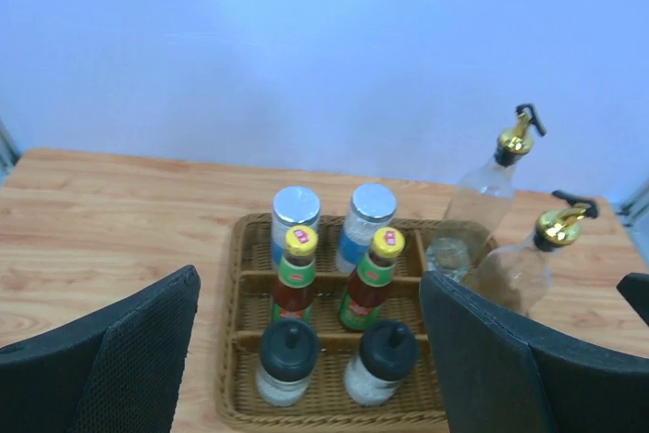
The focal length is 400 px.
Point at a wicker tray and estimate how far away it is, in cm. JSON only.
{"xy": [313, 420], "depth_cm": 42.3}
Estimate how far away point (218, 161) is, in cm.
73.6
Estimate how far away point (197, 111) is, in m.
0.654
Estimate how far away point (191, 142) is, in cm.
70.2
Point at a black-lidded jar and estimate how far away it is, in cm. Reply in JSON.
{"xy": [288, 351], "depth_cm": 40.5}
